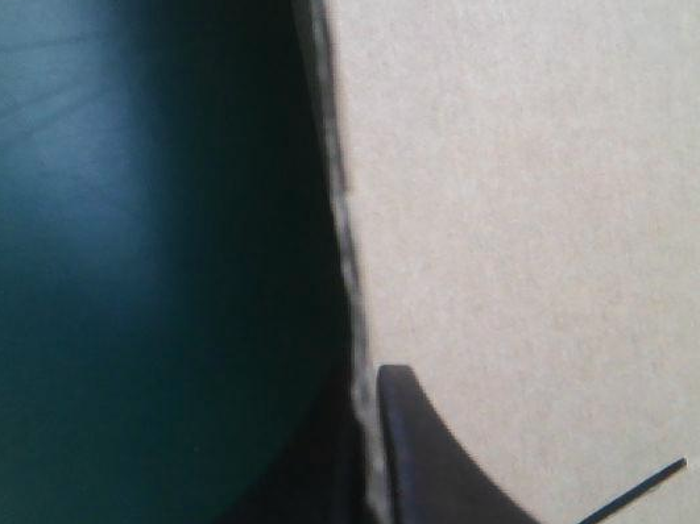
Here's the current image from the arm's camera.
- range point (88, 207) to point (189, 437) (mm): 63
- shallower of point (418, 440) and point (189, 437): point (418, 440)
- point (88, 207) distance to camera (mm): 156
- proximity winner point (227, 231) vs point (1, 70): point (1, 70)
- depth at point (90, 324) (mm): 159
